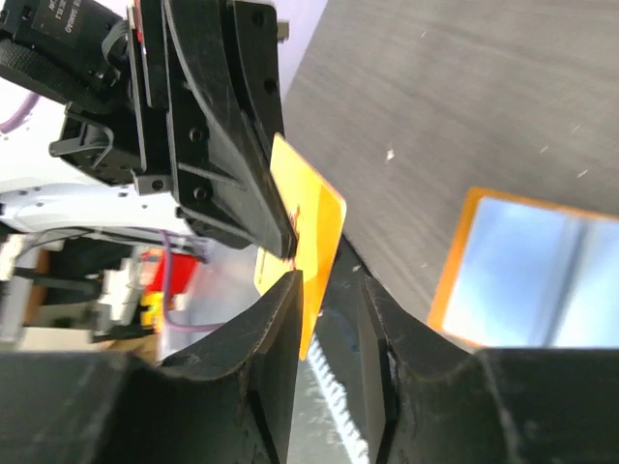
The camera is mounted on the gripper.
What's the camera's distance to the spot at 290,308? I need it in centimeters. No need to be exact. Approximately 12 centimeters
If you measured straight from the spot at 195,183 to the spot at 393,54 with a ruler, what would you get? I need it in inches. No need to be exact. Approximately 13 inches
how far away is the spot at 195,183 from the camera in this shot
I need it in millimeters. Approximately 212 millimeters
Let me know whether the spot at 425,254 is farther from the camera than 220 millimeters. Yep
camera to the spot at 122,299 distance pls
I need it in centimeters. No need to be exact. Approximately 140 centimeters
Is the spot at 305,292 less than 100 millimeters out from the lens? Nope
